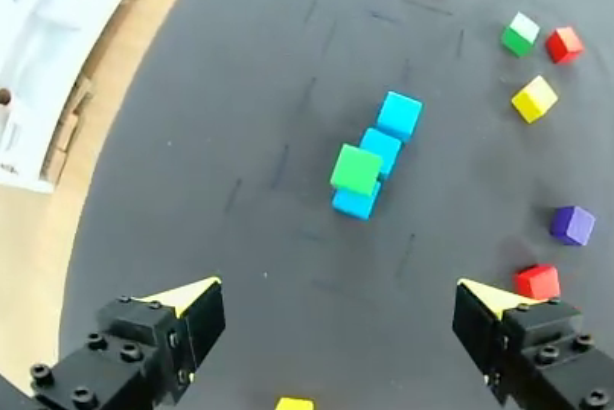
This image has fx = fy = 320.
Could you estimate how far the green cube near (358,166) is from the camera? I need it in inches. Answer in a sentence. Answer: Seen from the camera, the green cube near (358,166) lies at a depth of 8.8 inches.
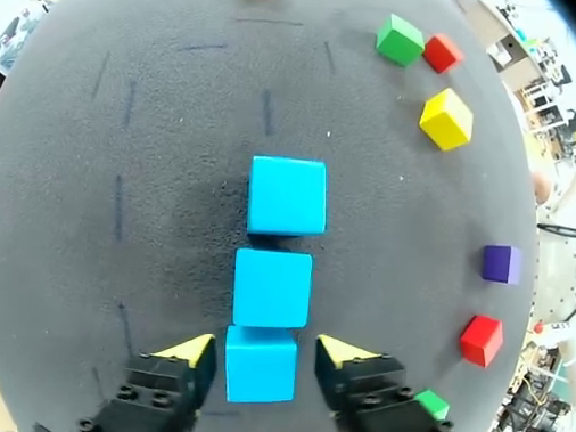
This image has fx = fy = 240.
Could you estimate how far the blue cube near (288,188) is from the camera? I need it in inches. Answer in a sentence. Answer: Seen from the camera, the blue cube near (288,188) lies at a depth of 3.6 inches.
